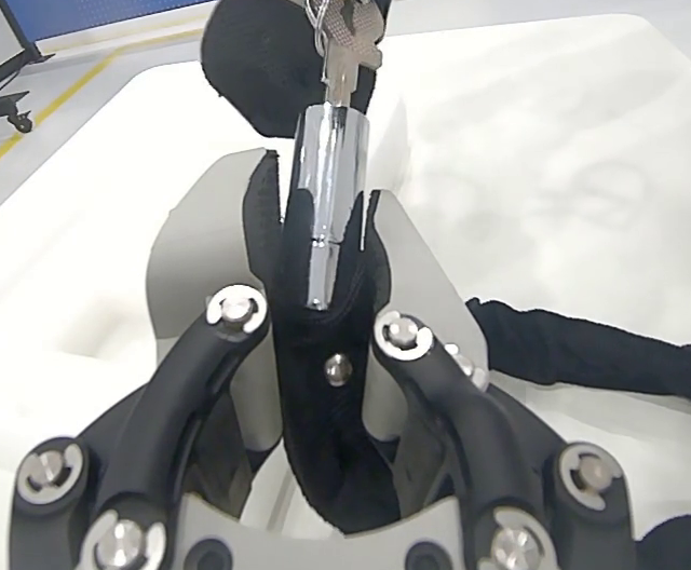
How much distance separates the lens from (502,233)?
1.037 ft

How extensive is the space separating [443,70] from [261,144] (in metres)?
0.231

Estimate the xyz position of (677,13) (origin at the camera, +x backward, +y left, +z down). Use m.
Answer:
(-1.869, -1.293, -1.038)

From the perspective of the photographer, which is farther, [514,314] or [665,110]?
[665,110]

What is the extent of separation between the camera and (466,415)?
0.260 feet

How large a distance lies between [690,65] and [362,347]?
47.9 cm

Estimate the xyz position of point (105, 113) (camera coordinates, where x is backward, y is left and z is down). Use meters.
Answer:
(-0.535, 0.265, -0.186)

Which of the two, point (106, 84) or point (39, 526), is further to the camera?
point (106, 84)

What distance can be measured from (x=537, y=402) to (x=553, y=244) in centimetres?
10.7

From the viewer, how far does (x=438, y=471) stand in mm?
81

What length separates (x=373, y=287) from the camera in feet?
0.356

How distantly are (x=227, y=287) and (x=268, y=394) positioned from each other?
21mm

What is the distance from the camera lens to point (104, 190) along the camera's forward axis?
355 millimetres

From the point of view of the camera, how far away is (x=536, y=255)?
0.980 feet

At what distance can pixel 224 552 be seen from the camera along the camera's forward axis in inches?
2.63

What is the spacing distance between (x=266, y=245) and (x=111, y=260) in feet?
0.748

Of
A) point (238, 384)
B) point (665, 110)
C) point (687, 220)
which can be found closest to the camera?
point (238, 384)

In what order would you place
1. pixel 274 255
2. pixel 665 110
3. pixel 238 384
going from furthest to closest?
pixel 665 110 → pixel 274 255 → pixel 238 384

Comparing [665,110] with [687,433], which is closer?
[687,433]

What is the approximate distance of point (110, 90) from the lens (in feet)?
8.061

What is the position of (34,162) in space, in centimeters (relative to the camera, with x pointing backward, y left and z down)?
(-198.9, 127.3, -48.9)

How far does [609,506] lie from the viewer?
0.237 feet

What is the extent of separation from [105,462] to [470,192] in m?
0.310
